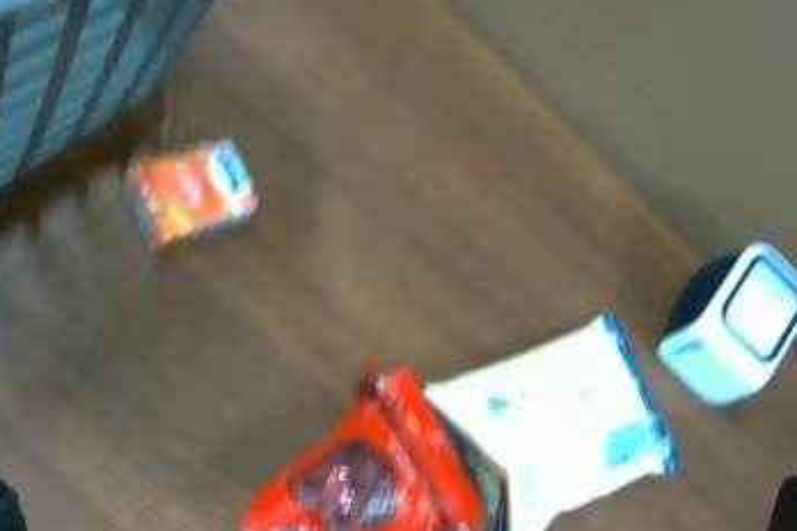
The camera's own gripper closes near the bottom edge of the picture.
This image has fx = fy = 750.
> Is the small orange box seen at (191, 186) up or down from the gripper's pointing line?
It's down.
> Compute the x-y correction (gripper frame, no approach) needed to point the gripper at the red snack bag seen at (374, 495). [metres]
Move 0.014 m left and 0.257 m down.
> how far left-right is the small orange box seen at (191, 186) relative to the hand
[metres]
Roughly 0.135 m left.
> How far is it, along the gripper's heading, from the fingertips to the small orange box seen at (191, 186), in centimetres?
Roughly 38.6 cm ahead of the tips.
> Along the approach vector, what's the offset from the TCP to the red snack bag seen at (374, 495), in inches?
Around 10.6 in to go.
